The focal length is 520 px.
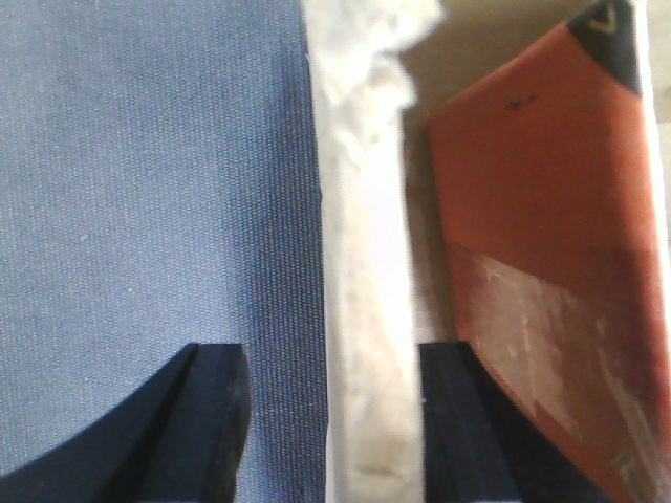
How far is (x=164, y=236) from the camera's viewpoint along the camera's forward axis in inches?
9.60

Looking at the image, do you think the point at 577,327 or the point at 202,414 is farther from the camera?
the point at 577,327

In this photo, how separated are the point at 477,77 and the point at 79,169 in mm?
180

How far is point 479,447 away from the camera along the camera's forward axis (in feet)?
0.245

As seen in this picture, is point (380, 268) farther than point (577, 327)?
No

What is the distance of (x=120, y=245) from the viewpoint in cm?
24.1

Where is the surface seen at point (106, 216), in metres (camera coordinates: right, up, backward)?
(-0.099, 0.004, -0.240)

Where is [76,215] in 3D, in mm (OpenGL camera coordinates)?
(-113, 4, -241)

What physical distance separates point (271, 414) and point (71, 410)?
10.0cm

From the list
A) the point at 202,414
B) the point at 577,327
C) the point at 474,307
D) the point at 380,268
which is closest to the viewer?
the point at 380,268

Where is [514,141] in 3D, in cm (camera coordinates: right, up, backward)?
(4.8, 2.1, -12.9)

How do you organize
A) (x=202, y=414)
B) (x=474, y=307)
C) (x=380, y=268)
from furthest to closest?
(x=474, y=307) → (x=202, y=414) → (x=380, y=268)

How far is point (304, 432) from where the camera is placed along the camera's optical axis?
23.9 cm

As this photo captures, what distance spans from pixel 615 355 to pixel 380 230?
6.6 centimetres

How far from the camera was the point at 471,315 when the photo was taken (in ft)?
0.644

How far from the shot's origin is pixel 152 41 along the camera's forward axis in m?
0.237

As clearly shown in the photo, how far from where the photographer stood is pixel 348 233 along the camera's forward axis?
66 millimetres

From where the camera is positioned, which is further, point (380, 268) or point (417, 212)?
point (417, 212)

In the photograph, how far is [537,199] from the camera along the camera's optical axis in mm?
122

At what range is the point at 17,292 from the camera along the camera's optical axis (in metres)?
0.258

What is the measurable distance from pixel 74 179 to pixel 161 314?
7.4 cm

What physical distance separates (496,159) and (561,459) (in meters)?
0.085

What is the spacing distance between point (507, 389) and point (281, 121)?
0.477 ft
